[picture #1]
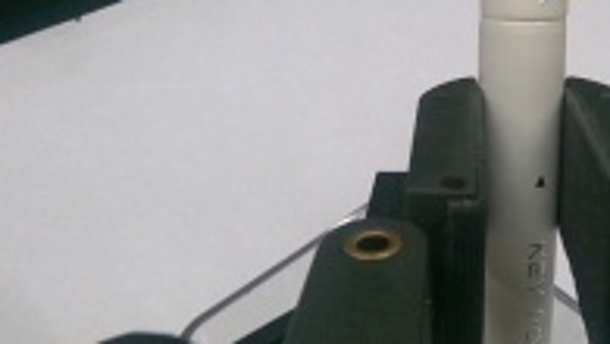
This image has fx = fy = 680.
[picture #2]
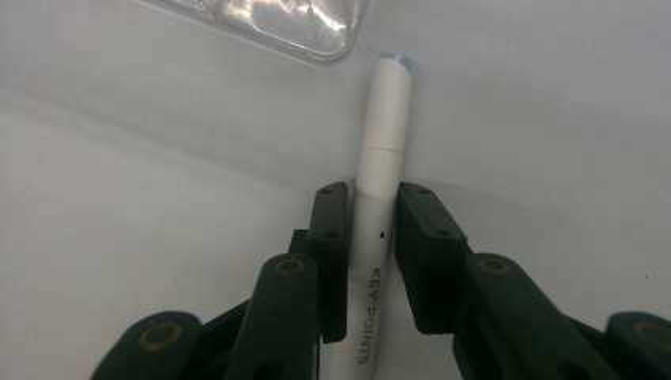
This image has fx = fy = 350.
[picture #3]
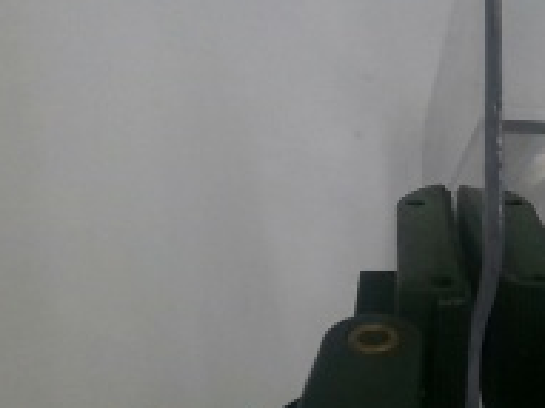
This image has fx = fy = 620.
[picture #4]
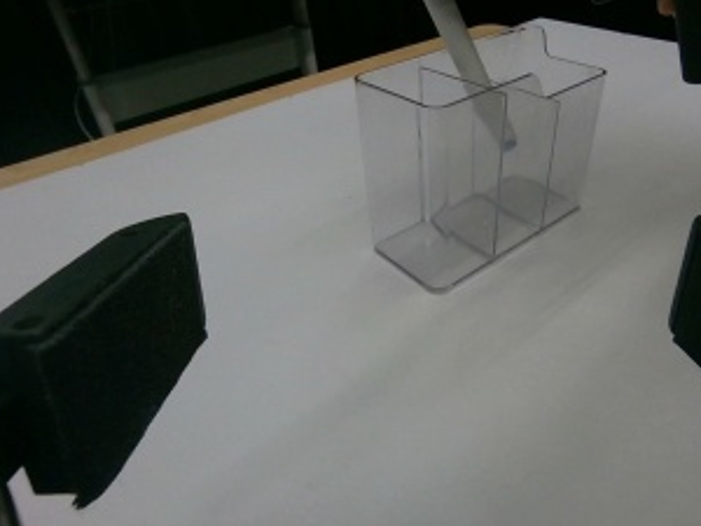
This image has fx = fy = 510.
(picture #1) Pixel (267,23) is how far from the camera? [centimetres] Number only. 40.5
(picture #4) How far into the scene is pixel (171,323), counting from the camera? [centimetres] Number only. 8.4
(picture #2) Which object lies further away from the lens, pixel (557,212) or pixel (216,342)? pixel (557,212)
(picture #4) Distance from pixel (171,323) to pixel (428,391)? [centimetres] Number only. 15.5
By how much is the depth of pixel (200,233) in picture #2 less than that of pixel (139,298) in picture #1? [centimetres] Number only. 16.4
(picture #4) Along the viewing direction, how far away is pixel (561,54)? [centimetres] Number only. 56.1
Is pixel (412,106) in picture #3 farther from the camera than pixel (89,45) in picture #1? Nope.
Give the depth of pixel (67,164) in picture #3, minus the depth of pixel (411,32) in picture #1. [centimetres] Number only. -19.5
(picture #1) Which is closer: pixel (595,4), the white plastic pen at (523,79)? white plastic pen at (523,79)
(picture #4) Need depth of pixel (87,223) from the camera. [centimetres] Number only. 36.9
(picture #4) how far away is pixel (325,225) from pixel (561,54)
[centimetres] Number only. 40.8
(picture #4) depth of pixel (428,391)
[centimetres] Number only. 21.8
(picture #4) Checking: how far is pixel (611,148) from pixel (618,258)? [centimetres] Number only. 14.2
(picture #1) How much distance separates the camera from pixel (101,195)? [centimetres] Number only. 31.8
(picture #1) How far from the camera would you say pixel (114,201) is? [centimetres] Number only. 31.5
